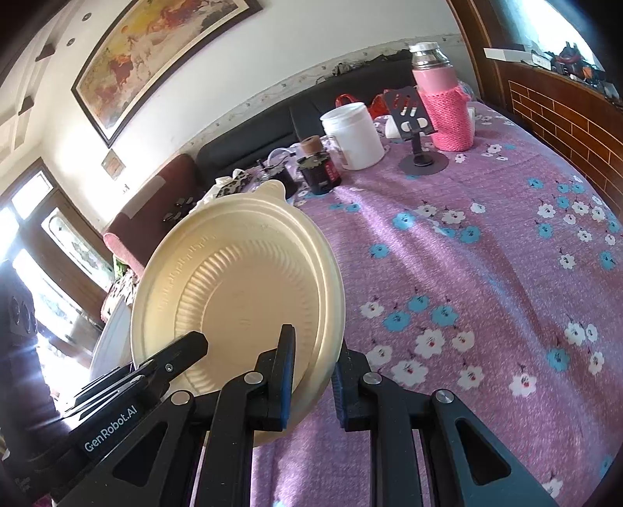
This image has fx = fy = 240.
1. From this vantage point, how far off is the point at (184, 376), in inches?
5.4
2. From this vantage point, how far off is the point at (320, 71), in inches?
46.5
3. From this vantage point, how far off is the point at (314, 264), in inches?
4.2
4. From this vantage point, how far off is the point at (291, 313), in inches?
5.7
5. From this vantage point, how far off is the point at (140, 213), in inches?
47.9
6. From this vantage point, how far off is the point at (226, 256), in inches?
6.4
